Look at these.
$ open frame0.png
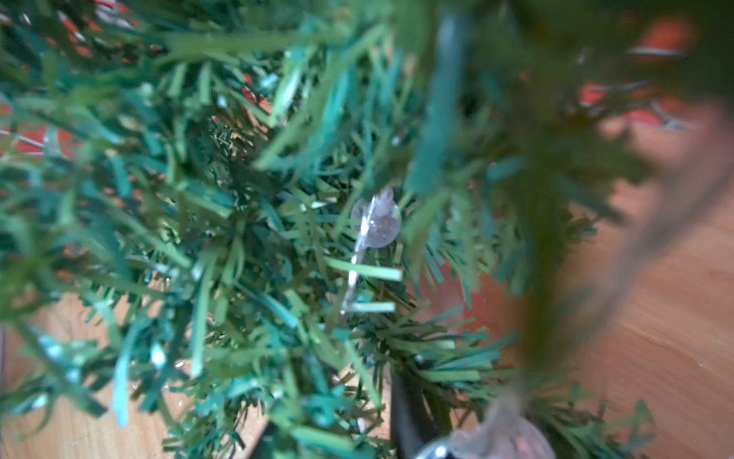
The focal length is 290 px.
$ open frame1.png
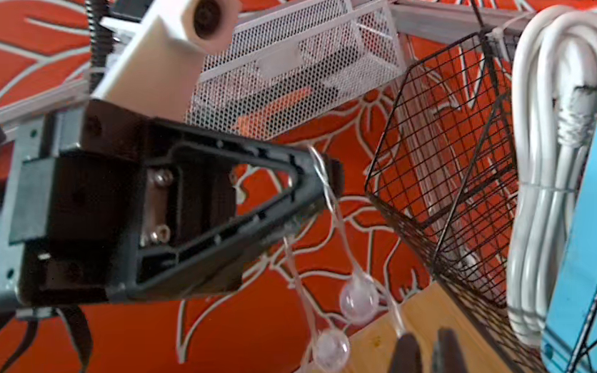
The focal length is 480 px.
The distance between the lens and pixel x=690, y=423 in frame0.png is 203 mm.
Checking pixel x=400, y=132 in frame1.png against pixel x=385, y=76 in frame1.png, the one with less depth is pixel x=385, y=76 in frame1.png.
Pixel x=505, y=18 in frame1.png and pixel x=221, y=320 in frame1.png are 550 mm apart.
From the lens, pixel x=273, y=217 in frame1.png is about 209 mm away.
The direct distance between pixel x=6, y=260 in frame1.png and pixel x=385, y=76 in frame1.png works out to 389 mm.
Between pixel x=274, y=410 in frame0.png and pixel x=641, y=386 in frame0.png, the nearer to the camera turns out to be pixel x=274, y=410 in frame0.png.
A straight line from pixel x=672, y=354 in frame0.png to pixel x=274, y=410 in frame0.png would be 293 mm long.
